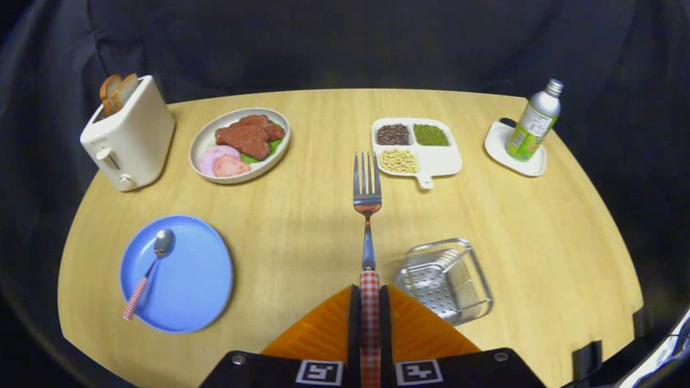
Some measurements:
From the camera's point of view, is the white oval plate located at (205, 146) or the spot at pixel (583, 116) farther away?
The spot at pixel (583, 116)
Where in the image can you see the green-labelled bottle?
(534, 120)
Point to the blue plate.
(195, 283)
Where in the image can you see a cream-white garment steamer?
No cream-white garment steamer in this image
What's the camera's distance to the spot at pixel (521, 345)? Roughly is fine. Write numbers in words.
Twenty-three centimetres
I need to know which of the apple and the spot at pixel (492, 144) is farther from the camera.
Can't see any apple
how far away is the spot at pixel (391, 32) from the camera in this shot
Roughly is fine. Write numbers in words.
Fifty-four centimetres
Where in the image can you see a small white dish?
(501, 146)
